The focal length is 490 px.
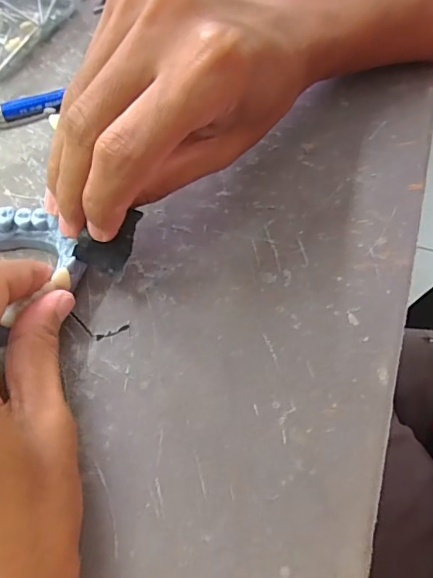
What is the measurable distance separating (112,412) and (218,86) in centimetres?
12.9

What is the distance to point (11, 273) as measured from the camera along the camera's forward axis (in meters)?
0.172

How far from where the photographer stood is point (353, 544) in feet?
0.576

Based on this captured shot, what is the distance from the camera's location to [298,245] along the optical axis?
230 millimetres

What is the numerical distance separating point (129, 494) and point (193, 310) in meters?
0.076

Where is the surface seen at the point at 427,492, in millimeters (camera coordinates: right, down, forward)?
(164, 156, 385)

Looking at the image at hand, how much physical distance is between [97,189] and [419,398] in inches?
15.10

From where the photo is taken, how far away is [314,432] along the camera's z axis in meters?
0.192

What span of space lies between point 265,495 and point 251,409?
0.103 ft

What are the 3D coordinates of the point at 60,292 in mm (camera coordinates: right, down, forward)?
(-62, 1, 196)

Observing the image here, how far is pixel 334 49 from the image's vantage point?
0.222 m

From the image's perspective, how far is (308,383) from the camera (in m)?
0.201

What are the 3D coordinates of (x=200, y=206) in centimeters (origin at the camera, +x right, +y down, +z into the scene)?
(-0.8, -4.2, 24.0)

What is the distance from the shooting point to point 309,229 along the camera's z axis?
0.233 m

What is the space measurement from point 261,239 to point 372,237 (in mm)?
52

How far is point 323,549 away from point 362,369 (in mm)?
68

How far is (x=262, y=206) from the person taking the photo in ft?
0.784

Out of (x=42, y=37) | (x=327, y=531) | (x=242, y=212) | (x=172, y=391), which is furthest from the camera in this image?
(x=42, y=37)

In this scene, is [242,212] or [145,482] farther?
[242,212]

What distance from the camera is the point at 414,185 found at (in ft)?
0.795

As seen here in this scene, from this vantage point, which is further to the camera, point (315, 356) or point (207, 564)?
point (315, 356)

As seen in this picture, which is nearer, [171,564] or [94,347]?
[171,564]

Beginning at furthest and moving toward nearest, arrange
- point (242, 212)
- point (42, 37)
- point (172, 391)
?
point (42, 37) > point (242, 212) > point (172, 391)
